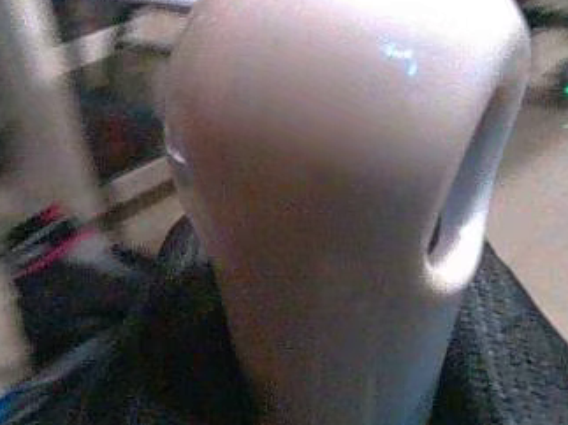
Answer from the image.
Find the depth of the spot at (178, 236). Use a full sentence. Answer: The distance between the lens and the spot at (178, 236) is 7.3cm.
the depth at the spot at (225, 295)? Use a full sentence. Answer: Measured from the camera, the spot at (225, 295) is 6.1cm away.
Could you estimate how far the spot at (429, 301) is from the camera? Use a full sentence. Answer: Measured from the camera, the spot at (429, 301) is 5.8cm away.
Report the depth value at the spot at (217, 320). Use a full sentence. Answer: Measured from the camera, the spot at (217, 320) is 6.4cm away.
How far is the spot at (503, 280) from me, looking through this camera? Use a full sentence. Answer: Judging by eye, the spot at (503, 280) is 7.2cm from the camera.
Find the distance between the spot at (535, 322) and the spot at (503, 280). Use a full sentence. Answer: The direct distance between the spot at (535, 322) and the spot at (503, 280) works out to 0.5cm.
